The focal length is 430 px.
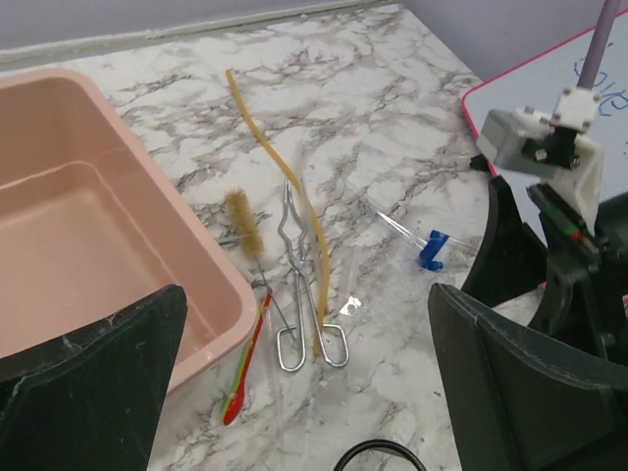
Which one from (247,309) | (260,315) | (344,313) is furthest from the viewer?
(344,313)

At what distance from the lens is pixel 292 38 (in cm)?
72.8

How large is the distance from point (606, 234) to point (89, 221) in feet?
1.52

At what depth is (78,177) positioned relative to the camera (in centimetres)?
46.1

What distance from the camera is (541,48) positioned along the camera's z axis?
2.463 feet

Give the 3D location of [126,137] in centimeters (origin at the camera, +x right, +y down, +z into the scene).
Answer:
(-15.3, -8.0, 35.2)

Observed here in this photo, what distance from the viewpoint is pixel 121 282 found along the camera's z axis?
17.07 inches

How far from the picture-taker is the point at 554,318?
0.750ft

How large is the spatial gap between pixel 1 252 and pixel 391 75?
2.060 ft

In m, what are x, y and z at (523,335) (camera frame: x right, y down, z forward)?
(0.048, 0.023, 0.095)

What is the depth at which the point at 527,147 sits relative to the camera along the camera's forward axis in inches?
8.52

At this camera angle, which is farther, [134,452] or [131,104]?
[131,104]

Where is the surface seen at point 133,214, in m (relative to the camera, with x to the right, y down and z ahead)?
(-0.177, -0.021, 0.424)

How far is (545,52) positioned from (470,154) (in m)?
0.20

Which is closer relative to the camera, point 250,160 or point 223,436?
point 223,436

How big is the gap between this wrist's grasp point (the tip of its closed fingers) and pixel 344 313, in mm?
346

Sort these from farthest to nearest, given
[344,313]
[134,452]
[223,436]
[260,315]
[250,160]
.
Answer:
[250,160], [344,313], [260,315], [223,436], [134,452]

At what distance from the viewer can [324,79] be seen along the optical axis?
69.2 cm

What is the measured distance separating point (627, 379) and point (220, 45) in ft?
2.33

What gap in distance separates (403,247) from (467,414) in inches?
17.99

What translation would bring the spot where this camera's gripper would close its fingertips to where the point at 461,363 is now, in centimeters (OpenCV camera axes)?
(4.2, 1.4, -3.6)

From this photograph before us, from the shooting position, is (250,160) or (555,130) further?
(250,160)

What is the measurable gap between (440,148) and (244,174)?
32.6cm

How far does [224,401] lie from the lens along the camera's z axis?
400 millimetres

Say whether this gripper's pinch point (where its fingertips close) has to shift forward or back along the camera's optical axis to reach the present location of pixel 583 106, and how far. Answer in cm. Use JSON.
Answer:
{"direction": "forward", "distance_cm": 5.2}

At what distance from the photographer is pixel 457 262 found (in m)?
0.57

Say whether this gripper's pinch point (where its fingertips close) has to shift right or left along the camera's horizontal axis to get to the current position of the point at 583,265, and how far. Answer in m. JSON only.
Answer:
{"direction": "right", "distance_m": 0.141}
